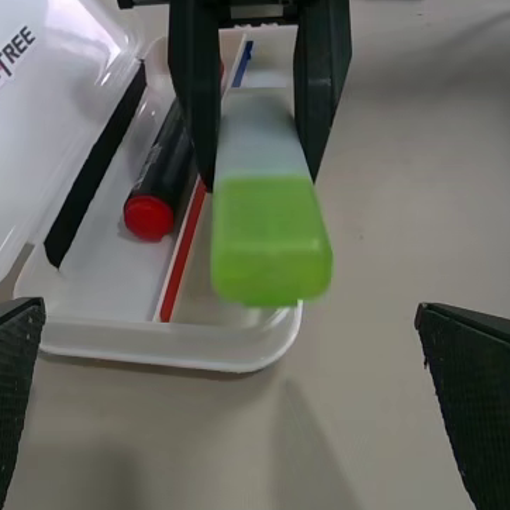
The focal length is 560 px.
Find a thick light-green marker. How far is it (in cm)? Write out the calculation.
Position in the image: (264, 216)
Edge pixels: (213, 197), (316, 197)
Span in pixels = 316 - 213 = 103 px
Real span ~ 2.5 cm
Depth = focal length * real span / span in pixels = 560 * 2.5 / 103 = 13.6 cm
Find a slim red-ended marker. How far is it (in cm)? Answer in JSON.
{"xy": [162, 179], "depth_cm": 19.3}
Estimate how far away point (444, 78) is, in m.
0.247
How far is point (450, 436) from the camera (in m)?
0.093
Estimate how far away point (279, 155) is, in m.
0.146
